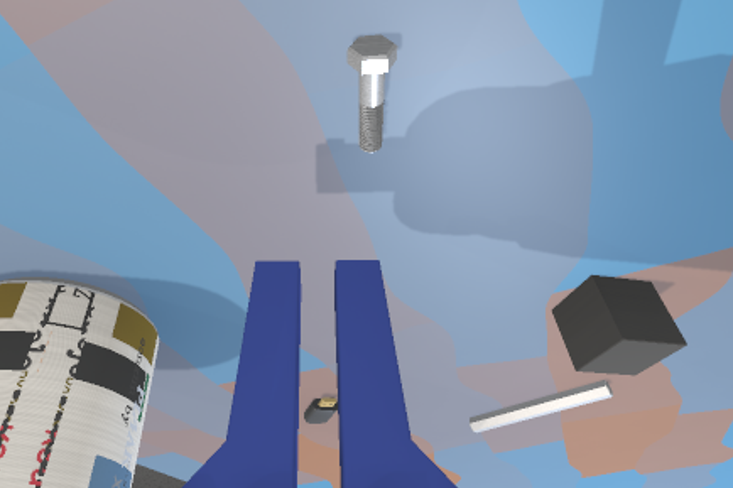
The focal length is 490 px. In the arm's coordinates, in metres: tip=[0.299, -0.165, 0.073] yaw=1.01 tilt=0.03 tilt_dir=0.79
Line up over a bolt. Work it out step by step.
Bolt: at (372, 70)
Where the gripper would land: (312, 155)
Offset right in the picture ≈ 0.013 m
Offset up in the picture ≈ 0.033 m
Picture right, in the arm's axes = (cos(yaw), sin(yaw)) = (cos(1.01), sin(1.01)) = (0.532, 0.847)
Picture up, in the arm's axes = (-sin(yaw), cos(yaw)) = (-0.847, 0.532)
Move = offset right × picture right + offset up × picture up = 0.013 × (0.532, 0.847) + 0.033 × (-0.847, 0.532) = (-0.021, 0.029) m
Goal = tip + move = (0.299, -0.165) + (-0.021, 0.029) = (0.278, -0.136) m
Distance to move = √((-0.021)² + 0.029²) = 0.036 m
Already lined up (within 0.02 m)? 0.036 ≥ 0.02, so no
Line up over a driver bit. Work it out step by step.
Driver bit: at (541, 406)
Where the gripper would land: (312, 155)
Offset right in the picture ≈ 0.126 m
Offset up in the picture ≈ -0.188 m
Picture right, in the arm's axes = (cos(yaw), sin(yaw)) = (cos(1.01), sin(1.01)) = (0.532, 0.847)
Picture up, in the arm's axes = (-sin(yaw), cos(yaw)) = (-0.847, 0.532)
Move = offset right × picture right + offset up × picture up = 0.126 × (0.532, 0.847) + (-0.188) × (-0.847, 0.532) = (0.226, 0.007) m
Goal = tip + move = (0.299, -0.165) + (0.226, 0.007) = (0.525, -0.158) m
Distance to move = √(0.226² + 0.007²) = 0.226 m
Already lined up (within 0.02 m)? 0.226 ≥ 0.02, so no
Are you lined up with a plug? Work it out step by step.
Plug: at (320, 411)
Where the gripper would land: (312, 155)
Offset right in the picture ≈ 0.003 m
Offset up in the picture ≈ -0.179 m
Picture right, in the arm's axes = (cos(yaw), sin(yaw)) = (cos(1.01), sin(1.01)) = (0.532, 0.847)
Picture up, in the arm's axes = (-sin(yaw), cos(yaw)) = (-0.847, 0.532)
Move = offset right × picture right + offset up × picture up = 0.003 × (0.532, 0.847) + (-0.179) × (-0.847, 0.532) = (0.153, -0.093) m
Goal = tip + move = (0.299, -0.165) + (0.153, -0.093) = (0.452, -0.258) m
Distance to move = √(0.153² + (-0.093)²) = 0.179 m
Lined up (within 0.02 m)? 0.179 ≥ 0.02, so no
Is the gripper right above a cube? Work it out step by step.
Cube: at (617, 326)
Where the gripper would land: (312, 155)
Offset right in the picture ≈ 0.104 m
Offset up in the picture ≈ -0.064 m
Picture right, in the arm's axes = (cos(yaw), sin(yaw)) = (cos(1.01), sin(1.01)) = (0.532, 0.847)
Picture up, in the arm's axes = (-sin(yaw), cos(yaw)) = (-0.847, 0.532)
Move = offset right × picture right + offset up × picture up = 0.104 × (0.532, 0.847) + (-0.064) × (-0.847, 0.532) = (0.110, 0.054) m
Goal = tip + move = (0.299, -0.165) + (0.110, 0.054) = (0.409, -0.111) m
Distance to move = √(0.110² + 0.054²) = 0.123 m
Lined up (within 0.02 m)? 0.123 ≥ 0.02, so no
